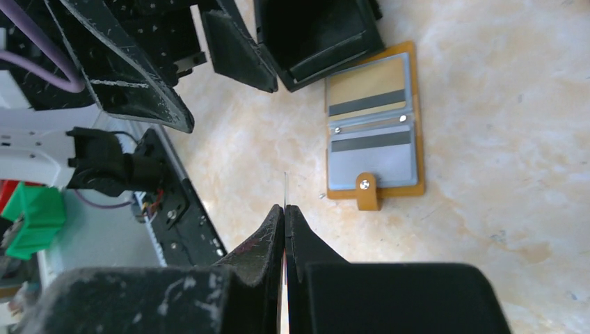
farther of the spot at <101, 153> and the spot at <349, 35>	the spot at <101, 153>
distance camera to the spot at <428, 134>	29.0 cm
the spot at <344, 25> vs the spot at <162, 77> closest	the spot at <162, 77>
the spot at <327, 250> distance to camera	9.0 cm
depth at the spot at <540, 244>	23.2 cm
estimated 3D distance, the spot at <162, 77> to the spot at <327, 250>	13.4 cm
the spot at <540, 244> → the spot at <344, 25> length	29.3 cm
